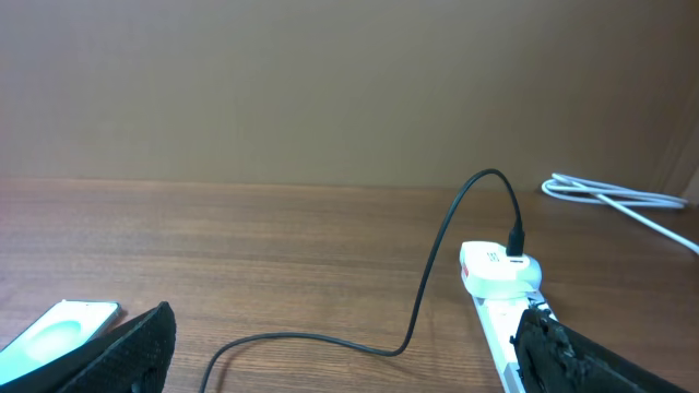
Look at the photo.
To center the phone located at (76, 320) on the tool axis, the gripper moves 26 centimeters left and 17 centimeters down.
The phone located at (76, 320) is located 36 centimeters from the end effector's fingertips.
